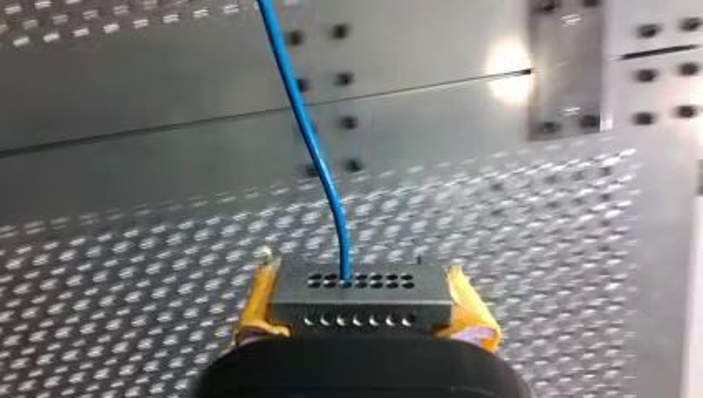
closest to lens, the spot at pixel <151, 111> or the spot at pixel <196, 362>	The spot at pixel <151, 111>
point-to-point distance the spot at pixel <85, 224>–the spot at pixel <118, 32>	5.4 inches
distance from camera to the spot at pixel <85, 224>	14.4 inches
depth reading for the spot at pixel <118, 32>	13.1 inches
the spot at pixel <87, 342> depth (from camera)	15.4 inches
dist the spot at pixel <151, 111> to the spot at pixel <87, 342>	7.4 inches
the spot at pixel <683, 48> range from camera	13.8 inches
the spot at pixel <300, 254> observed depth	14.9 inches
